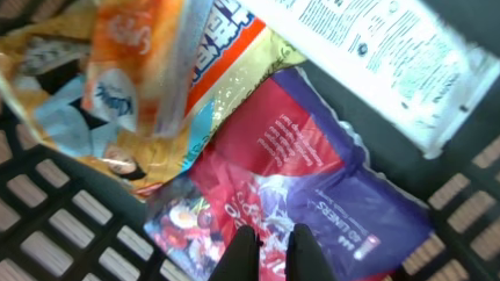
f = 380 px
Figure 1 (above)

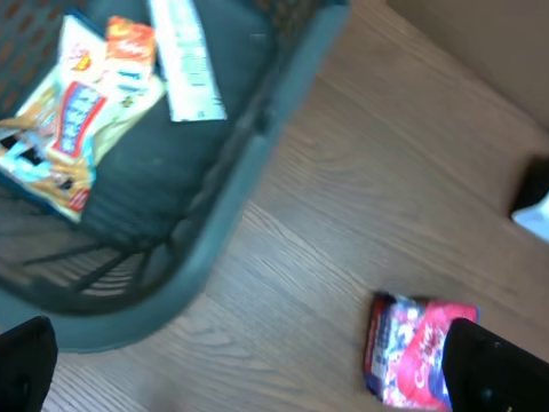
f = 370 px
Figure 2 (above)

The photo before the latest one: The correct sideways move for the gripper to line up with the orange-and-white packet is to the left.
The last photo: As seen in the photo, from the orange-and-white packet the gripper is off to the right.
